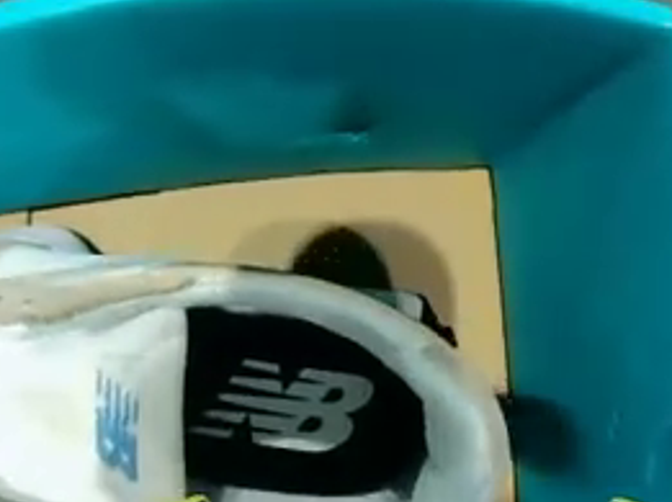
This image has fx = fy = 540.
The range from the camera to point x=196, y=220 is 22.4 cm.
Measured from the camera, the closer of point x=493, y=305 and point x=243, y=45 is point x=243, y=45.
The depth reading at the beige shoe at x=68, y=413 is 12.5 cm.
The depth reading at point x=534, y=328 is 20.2 cm.
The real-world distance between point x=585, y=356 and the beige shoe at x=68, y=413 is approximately 15.9 cm.
